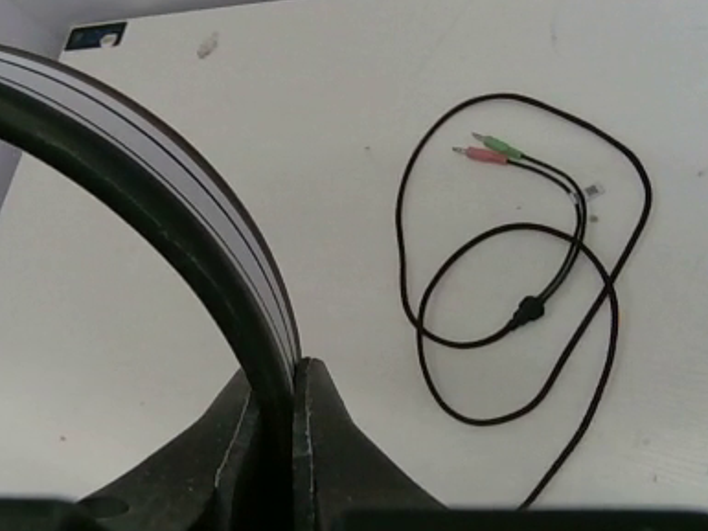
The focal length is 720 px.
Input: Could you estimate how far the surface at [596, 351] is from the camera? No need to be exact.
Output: ~19 in
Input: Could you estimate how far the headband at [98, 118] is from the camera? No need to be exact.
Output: ~4 in
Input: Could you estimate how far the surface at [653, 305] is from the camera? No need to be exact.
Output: ~19 in
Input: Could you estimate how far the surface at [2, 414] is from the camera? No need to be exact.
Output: ~30 in
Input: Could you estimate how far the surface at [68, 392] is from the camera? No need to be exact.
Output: ~28 in
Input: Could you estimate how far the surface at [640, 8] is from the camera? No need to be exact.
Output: ~22 in
